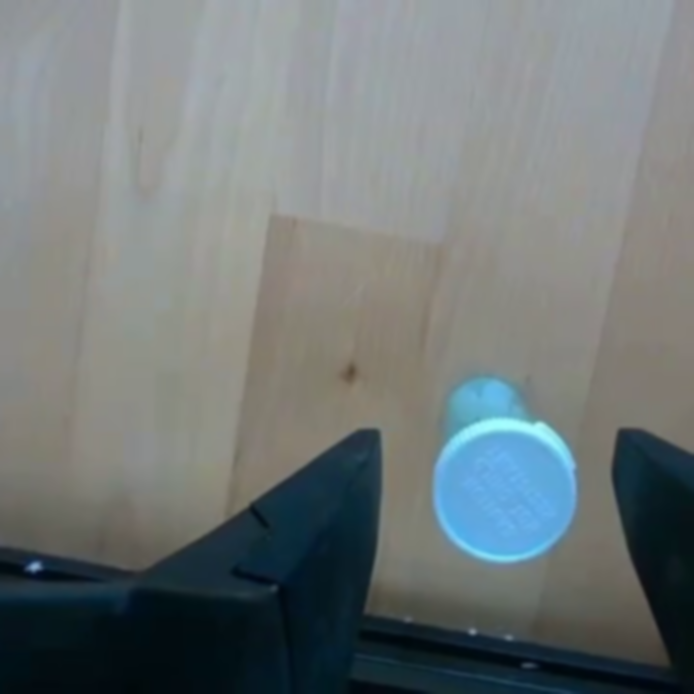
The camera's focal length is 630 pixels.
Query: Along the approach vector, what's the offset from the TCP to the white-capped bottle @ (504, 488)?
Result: 0.6cm.
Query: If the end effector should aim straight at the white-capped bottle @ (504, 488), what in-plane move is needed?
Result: Right 0.2cm, then down 0.9cm.
